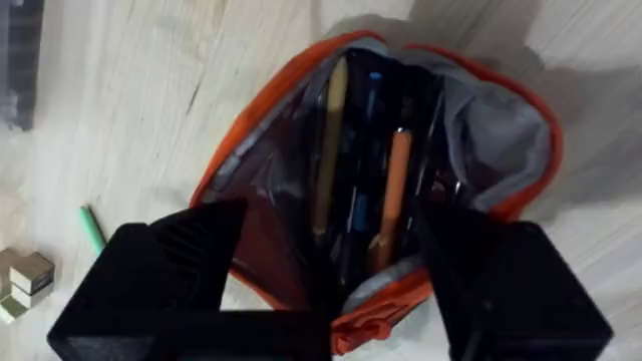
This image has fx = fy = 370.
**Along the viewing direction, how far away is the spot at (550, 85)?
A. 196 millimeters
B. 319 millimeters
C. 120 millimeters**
A

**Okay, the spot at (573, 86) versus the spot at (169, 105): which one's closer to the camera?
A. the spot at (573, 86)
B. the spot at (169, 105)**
A

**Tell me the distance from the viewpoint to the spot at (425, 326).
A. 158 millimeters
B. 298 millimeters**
B

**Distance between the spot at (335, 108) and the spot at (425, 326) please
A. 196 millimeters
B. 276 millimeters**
A

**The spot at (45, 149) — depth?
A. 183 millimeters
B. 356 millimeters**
B

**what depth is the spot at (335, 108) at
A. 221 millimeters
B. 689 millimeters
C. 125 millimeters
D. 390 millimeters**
A

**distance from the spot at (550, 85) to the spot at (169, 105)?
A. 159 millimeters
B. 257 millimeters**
B

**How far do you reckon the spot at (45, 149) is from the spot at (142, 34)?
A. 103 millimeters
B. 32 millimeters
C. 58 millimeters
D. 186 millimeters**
D

